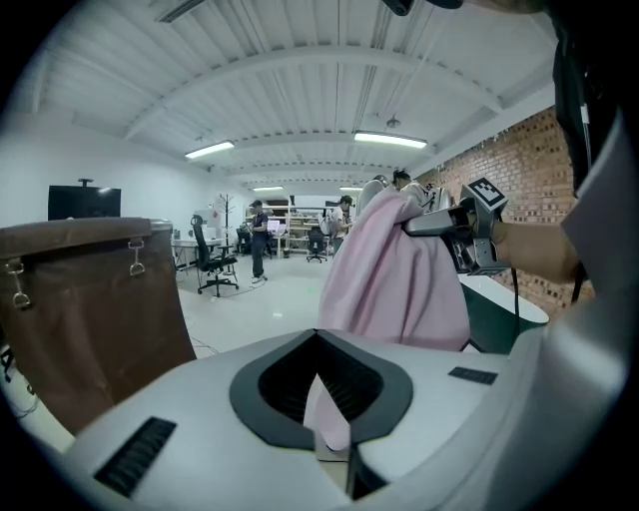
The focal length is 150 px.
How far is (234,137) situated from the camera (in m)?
2.414

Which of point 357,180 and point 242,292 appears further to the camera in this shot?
point 357,180

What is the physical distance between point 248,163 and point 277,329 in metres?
4.385

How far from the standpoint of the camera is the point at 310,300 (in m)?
2.184

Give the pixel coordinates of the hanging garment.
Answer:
[394, 279]

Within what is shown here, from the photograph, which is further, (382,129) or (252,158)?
(252,158)

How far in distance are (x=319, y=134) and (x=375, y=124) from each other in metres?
1.050

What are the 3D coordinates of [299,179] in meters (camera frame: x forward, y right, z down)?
(4.612, -0.550, -2.385)

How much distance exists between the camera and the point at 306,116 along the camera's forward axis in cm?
197.4

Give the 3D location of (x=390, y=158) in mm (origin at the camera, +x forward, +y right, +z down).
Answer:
(3233, 1904, -2393)

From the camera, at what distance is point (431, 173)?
8.417 feet

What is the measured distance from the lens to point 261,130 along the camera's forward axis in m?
2.309

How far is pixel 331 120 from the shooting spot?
2.058 meters

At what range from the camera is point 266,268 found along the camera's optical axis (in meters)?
3.547

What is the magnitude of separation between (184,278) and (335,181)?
4.876 metres

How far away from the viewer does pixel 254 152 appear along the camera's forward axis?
3162 millimetres

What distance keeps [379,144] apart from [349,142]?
2.453 feet

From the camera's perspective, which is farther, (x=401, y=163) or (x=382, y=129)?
(x=401, y=163)
